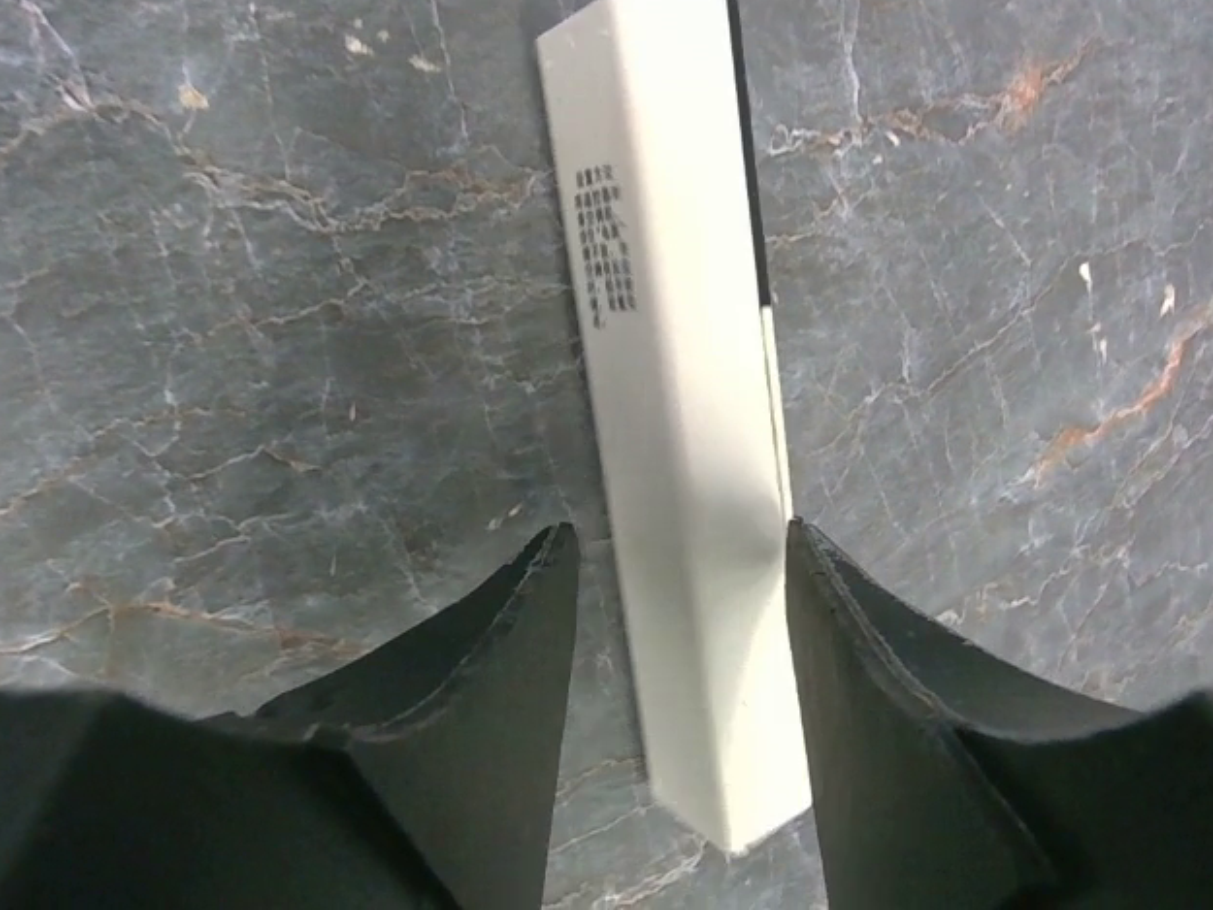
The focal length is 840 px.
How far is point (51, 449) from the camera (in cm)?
11.8
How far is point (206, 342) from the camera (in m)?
0.126
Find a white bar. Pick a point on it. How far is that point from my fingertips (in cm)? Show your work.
Where the fingertips would meet: pixel (680, 543), depth ~ 14.9 cm
White bar: pixel (639, 65), depth ~ 12.6 cm
Forward = object depth - fingertip depth = 12.6 - 14.9 = -2.3 cm
Right of the fingertips ~ -0.6 cm
Down from the fingertips ~ -7.5 cm
Straight-line distance = sqrt(forward**2 + right**2 + down**2) = sqrt((-2.3)**2 + (-0.6)**2 + (-7.5)**2) = 7.9 cm
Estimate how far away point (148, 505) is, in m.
0.125
